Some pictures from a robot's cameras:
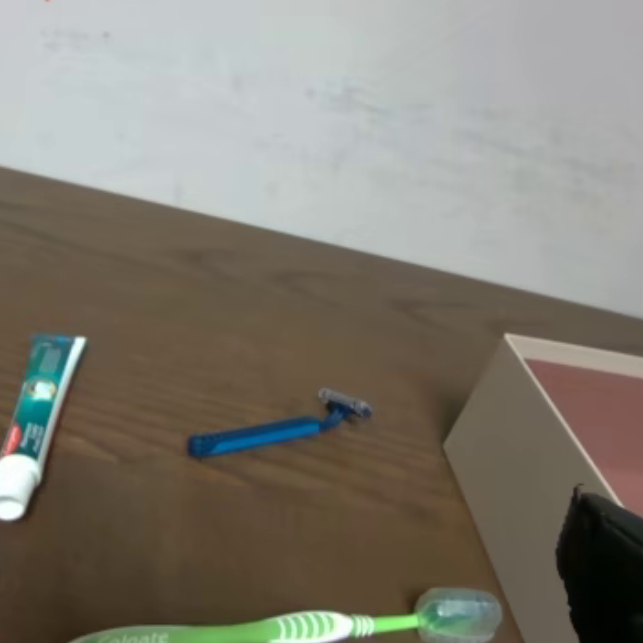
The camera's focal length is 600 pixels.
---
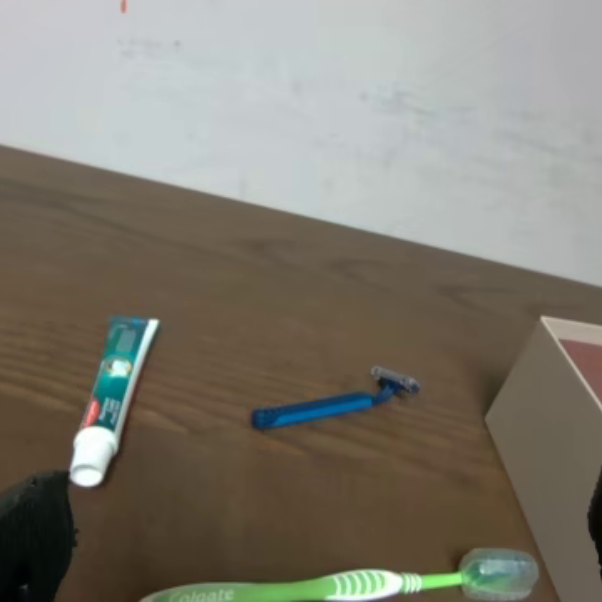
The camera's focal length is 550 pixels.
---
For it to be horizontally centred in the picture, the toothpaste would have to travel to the right.
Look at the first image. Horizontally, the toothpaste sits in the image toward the left.
